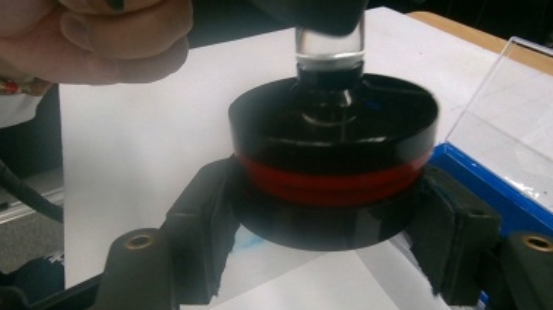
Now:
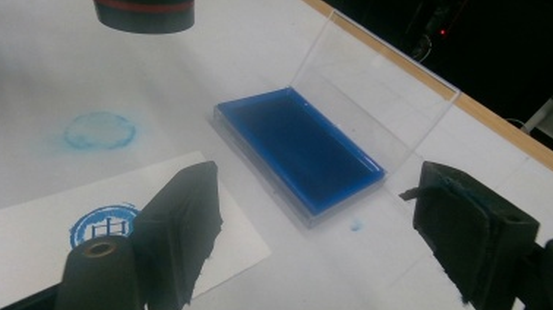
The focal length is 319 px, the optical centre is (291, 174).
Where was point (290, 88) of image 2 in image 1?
[447, 143]
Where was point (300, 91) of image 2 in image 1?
[459, 144]
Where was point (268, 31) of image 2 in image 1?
[394, 66]
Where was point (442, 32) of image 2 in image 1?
out of view
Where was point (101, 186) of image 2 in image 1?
[243, 301]
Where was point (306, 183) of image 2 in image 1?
hidden
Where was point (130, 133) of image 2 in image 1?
hidden
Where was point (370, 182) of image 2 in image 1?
out of view
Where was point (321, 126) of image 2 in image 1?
[505, 197]
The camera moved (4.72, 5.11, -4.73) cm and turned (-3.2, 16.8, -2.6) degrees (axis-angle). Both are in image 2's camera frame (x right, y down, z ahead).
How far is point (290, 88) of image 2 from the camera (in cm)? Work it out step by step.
In image 1: (447, 143)
Lens distortion: small
With the camera's turn undone = (447, 143) rotated by (3.2, -16.8, 2.6) degrees = (345, 133)
Disparity in x = 345 - 290 = 55 px
Pixels from centre = 345 - 291 = 54 px
Depth = (focal length · move right - pixels from centre · move ahead) / disparity = (319 · 4.72 - 54 · (-4.73)) / 55 = (1505.68 - (-255.42)) / 55 = 1761.1 / 55 = 32.0 cm
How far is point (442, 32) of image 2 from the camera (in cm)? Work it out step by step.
In image 1: out of view, so can't triangulate
Depth ≈ 168.7 cm
